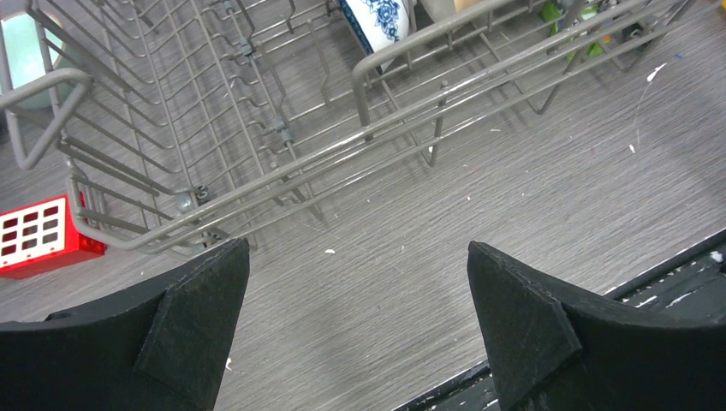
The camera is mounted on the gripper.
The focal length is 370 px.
Is the blue patterned bowl seen at [377, 17] beyond where the jaws end up after a 490 millimeters advance along their pointing direction? Write 1 for yes and 0 for no.
0
In the left-right direction, how far is the dish rack seen at [175, 134] from the fingers, in millimetres?
Left: 200 millimeters
how much to nudge the hand left or right for the blue patterned bowl seen at [377, 17]
Give it in millimetres.
Right: 14 millimeters
